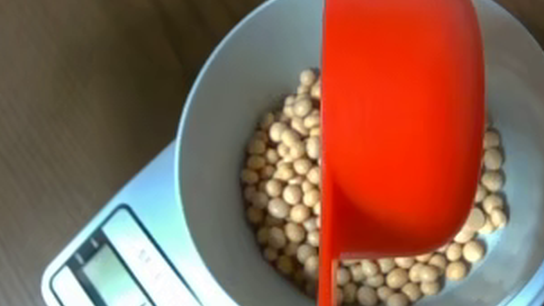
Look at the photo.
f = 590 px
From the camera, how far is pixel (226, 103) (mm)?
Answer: It's about 202 mm away.
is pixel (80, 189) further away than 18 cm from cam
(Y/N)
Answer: Y
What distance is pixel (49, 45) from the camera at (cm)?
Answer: 32.1 cm or so.
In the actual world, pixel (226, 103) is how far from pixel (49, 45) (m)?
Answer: roughly 0.162 m
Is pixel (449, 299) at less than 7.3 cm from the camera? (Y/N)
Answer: N
